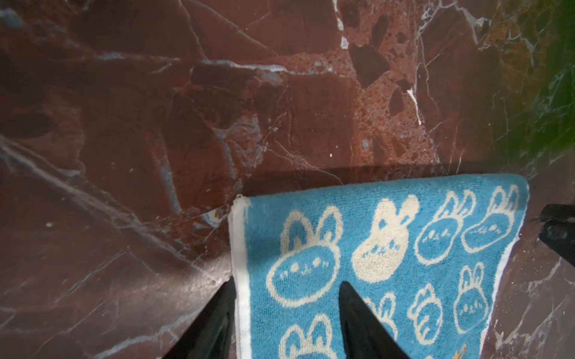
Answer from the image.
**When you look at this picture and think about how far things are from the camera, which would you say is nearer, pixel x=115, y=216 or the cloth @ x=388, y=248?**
Looks like pixel x=115, y=216.

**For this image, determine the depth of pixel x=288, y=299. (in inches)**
Roughly 5 in.

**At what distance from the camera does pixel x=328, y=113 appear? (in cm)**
Estimated at 12 cm.

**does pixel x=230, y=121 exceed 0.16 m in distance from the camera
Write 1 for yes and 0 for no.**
0

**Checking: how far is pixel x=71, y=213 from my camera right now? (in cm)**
9 cm from the camera.

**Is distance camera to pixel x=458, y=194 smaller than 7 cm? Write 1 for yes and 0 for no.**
0

